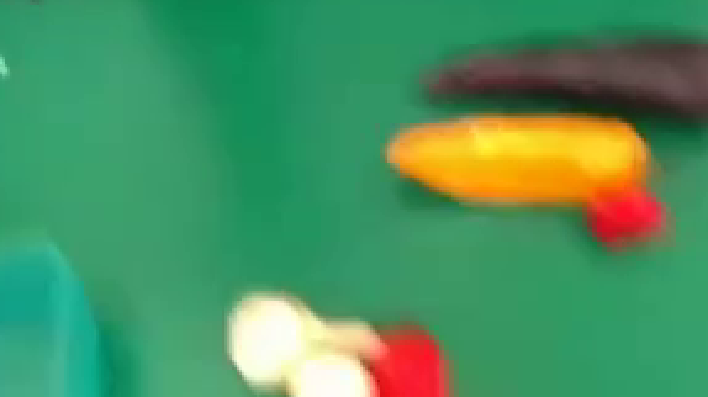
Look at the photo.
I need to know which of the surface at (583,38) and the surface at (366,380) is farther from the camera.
surface at (583,38)
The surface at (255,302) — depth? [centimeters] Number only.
38.2
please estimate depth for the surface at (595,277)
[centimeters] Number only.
40.5
